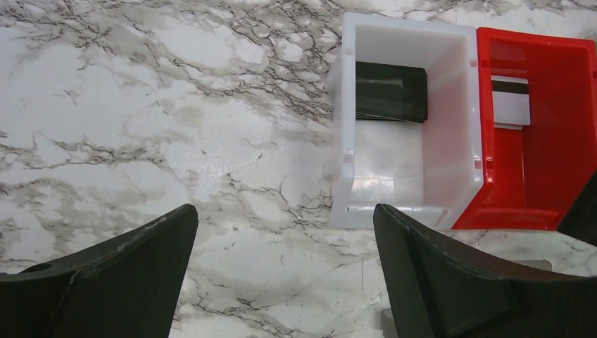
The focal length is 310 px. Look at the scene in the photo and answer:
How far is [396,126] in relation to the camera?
1.075 ft

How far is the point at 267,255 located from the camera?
0.297 meters

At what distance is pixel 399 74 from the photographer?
31.7cm

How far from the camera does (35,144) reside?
0.282m

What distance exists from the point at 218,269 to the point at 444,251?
246 millimetres

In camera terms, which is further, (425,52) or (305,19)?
(305,19)

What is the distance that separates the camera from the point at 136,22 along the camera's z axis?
307 mm

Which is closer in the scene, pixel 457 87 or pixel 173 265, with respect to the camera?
pixel 173 265

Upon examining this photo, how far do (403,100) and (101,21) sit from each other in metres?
0.316

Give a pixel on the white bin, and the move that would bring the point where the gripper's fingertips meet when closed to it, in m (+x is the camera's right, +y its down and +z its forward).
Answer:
(450,141), offset (0.145, -0.048, 0.130)

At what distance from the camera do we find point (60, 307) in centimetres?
6.2

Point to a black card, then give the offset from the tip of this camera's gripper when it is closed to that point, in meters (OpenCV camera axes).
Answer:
(391, 91), offset (0.100, -0.102, 0.165)

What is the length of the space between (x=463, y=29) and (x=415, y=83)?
66 millimetres

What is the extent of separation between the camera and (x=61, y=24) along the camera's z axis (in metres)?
0.298

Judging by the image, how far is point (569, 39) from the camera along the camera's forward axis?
0.277 metres

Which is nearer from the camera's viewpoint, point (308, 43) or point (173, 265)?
point (173, 265)

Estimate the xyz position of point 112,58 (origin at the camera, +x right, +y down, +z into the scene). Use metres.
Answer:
(-0.188, -0.114, 0.300)

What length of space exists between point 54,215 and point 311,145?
0.820ft

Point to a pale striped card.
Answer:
(508, 102)

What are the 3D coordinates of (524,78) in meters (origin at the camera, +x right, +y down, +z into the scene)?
(0.245, -0.103, 0.330)
